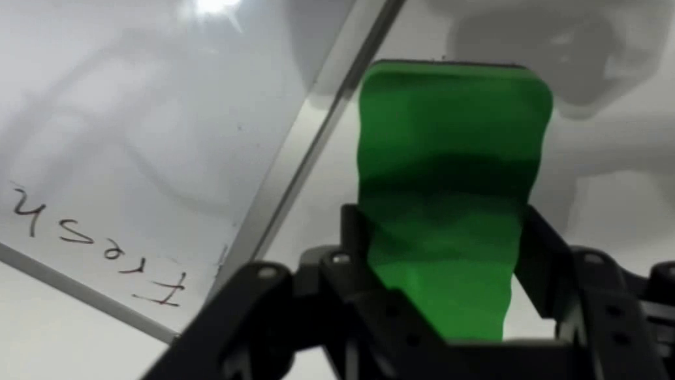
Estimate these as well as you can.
- the board eraser depth (from camera): 138 mm
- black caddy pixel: not found
- pixel (211, 311) distance to camera: 104 mm
